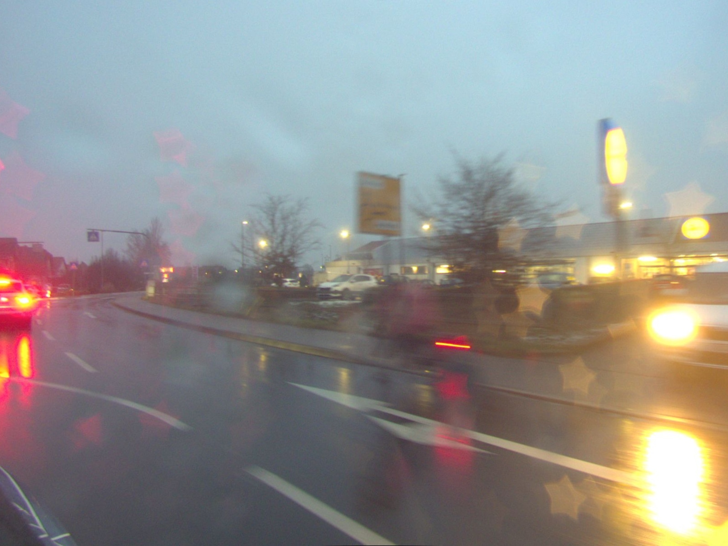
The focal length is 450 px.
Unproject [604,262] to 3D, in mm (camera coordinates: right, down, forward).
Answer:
(23056, -991, 42646)

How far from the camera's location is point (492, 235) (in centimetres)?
1683

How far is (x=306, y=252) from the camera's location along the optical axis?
31428 millimetres

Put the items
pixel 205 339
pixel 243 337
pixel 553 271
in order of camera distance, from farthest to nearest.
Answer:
1. pixel 553 271
2. pixel 205 339
3. pixel 243 337

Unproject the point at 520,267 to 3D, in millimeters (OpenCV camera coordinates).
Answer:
(6178, -206, 17629)

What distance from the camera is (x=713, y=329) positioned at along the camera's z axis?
19.2ft

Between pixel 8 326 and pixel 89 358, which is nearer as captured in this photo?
pixel 89 358

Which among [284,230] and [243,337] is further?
[284,230]

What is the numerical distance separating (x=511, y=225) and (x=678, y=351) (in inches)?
449

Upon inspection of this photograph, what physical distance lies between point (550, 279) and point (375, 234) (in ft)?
28.9

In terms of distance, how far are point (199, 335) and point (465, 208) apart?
1011 cm

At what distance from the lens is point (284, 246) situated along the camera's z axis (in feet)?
101

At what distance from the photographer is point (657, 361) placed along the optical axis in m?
6.64

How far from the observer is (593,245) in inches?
1695

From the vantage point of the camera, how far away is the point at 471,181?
611 inches

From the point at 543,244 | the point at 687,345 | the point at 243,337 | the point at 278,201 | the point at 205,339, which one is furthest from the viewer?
the point at 278,201

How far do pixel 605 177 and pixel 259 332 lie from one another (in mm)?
11395

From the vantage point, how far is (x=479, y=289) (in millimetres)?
17765

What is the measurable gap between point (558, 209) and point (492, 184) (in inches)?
138

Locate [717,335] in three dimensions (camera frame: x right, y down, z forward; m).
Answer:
(4.68, 0.80, 5.81)

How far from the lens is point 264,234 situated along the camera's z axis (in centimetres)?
3046

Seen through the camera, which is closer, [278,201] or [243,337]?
[243,337]

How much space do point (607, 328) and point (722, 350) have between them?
4.16m
